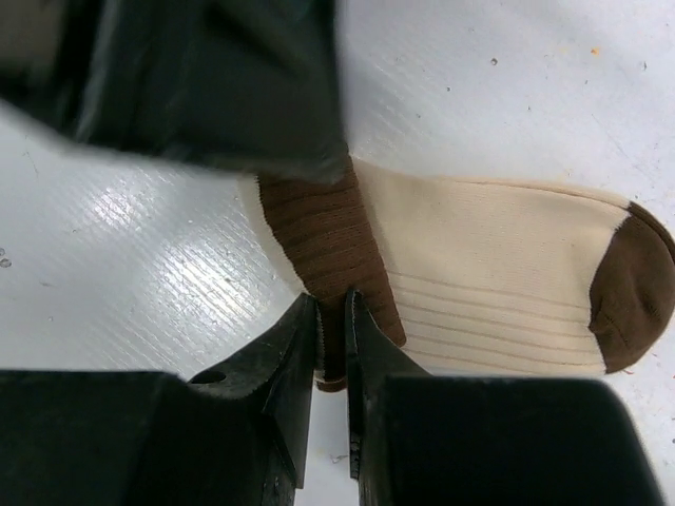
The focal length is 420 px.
> Report the depth value at the point at column 465, row 303. (Unit: centimetres) Reply in plain English.
17.4 cm, roughly.
> Need the farther of the point at column 218, row 338 and the point at column 225, row 81 from the camera. Reply in plain English.
the point at column 218, row 338
> From the camera, how far is the point at column 452, row 248? (Unit: centimetres) Reply in plain English.
I'd say 17.5 cm.
> How far is the point at column 572, row 226 located from the point at column 647, row 320? (Unit: centimetres) Reply in plain English.
Roughly 4.7 cm.
> depth of the point at column 647, row 320
(Unit: centimetres) Reply in plain English.
It's about 16.4 cm away.
> is the point at column 572, row 226 closer than 8.2 cm to the camera
No.
> What's the depth to the point at column 206, row 211? (Unit: centimetres) Reply in plain English.
Approximately 17.4 cm.
> Measure the straight-line distance from the point at column 465, row 303 to the point at column 452, row 248. (Unit: centimetres) Reply in plain English.
~2.4 cm
